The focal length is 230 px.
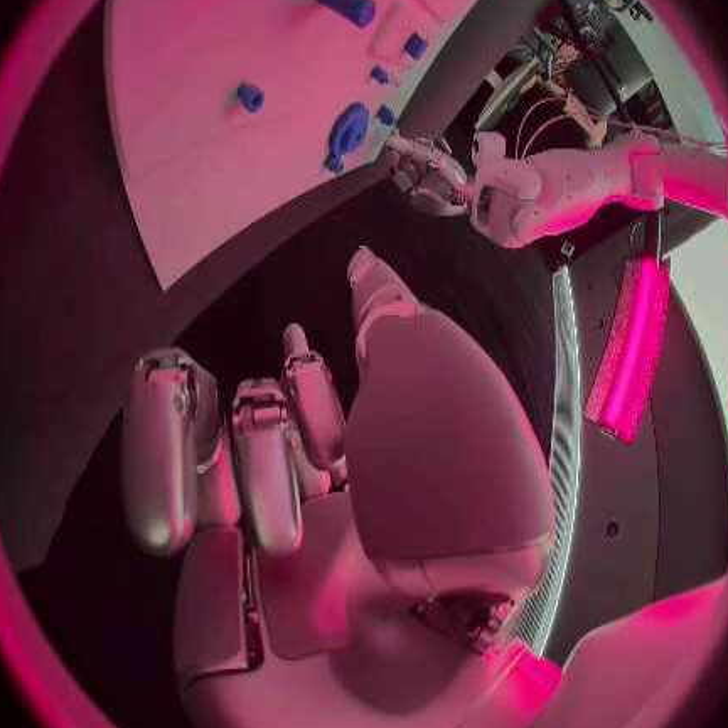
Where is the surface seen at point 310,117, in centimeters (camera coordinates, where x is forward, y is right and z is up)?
(16.6, -5.2, 19.1)

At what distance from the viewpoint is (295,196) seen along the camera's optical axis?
0.854 ft

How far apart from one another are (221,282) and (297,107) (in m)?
0.204

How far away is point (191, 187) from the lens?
11.9 cm

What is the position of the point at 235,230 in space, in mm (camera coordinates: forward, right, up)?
(207, -140, 116)

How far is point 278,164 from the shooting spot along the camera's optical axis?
187 mm

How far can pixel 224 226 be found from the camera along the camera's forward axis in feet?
0.619

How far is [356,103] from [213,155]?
0.177 m

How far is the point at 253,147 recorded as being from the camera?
0.143 m

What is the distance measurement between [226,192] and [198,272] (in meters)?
0.088

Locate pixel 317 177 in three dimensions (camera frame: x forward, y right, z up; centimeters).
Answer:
(26.9, -6.4, 20.5)

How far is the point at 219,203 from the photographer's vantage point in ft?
0.520

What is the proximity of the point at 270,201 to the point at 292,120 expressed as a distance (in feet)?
0.290

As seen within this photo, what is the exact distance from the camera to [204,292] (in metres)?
0.244

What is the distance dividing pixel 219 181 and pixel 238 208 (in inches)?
1.84

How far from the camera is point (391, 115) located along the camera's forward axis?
24.5cm

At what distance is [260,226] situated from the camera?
25.7 centimetres
